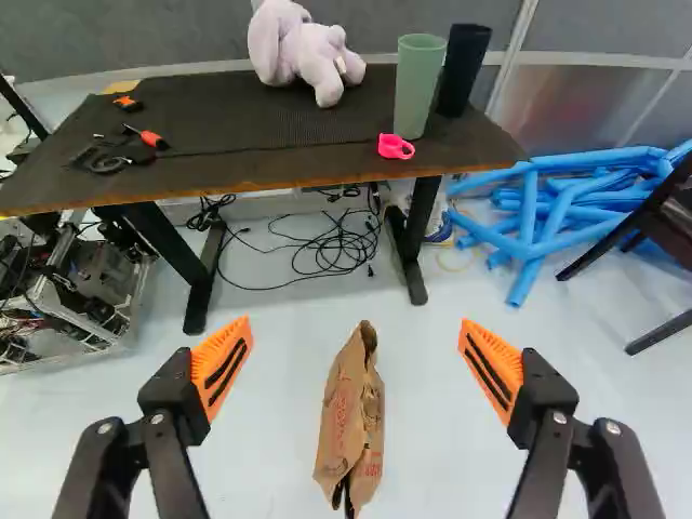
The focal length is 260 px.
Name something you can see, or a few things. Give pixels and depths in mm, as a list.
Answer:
- plush toy (305, 52): 638 mm
- brown paper bag (353, 416): 569 mm

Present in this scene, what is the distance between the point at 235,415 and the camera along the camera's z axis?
0.830 m

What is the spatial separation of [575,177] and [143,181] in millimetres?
1840

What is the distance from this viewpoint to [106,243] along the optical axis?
34.49 inches

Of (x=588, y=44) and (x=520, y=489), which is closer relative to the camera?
(x=520, y=489)

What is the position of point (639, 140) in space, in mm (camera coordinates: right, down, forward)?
(1510, -694, 1312)

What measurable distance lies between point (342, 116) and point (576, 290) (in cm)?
120.6

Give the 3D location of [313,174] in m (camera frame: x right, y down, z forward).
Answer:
(-0.087, -0.192, 0.519)

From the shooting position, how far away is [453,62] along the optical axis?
1.896 ft

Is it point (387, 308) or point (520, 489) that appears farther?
point (387, 308)

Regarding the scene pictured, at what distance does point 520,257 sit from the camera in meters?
1.061

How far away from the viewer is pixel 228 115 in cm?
65.7

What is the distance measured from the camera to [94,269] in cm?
81.0

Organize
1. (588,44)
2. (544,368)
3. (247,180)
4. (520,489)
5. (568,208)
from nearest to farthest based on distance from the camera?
1. (520,489)
2. (544,368)
3. (247,180)
4. (588,44)
5. (568,208)

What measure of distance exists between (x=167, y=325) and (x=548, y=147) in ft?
6.325

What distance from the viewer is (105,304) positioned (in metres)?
0.841

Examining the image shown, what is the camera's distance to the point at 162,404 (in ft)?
0.342

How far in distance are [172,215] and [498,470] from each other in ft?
5.543
